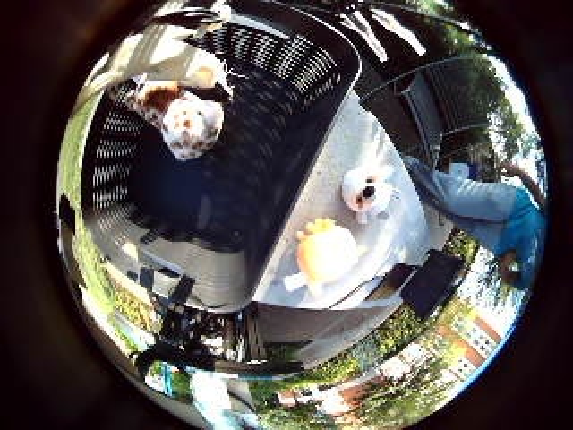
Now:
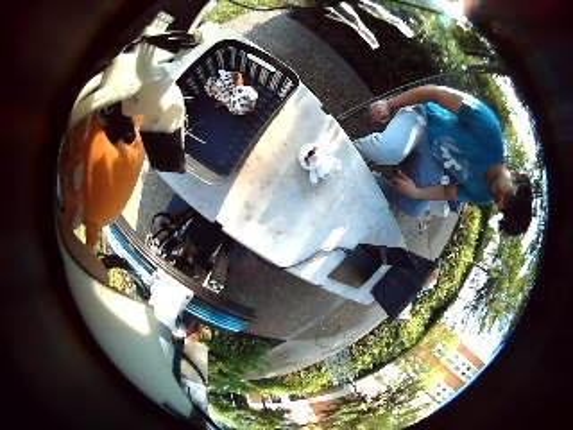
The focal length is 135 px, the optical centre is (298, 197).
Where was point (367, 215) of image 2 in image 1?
[407, 238]
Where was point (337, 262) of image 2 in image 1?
[375, 286]
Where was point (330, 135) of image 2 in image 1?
[375, 145]
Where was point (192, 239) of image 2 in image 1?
hidden
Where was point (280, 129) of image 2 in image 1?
hidden
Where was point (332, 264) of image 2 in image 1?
[370, 289]
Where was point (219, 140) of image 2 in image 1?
[201, 190]
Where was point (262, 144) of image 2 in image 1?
hidden
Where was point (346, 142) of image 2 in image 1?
[393, 153]
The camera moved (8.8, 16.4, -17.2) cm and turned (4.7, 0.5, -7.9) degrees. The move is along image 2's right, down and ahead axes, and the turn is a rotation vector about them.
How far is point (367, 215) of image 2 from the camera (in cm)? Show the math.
Match in image 1: (407, 238)
Lens distortion: too large to triangulate
Depth ≈ 62.2 cm
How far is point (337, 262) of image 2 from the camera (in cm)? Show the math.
Match in image 1: (375, 286)
Lens distortion: too large to triangulate
Depth ≈ 63.8 cm
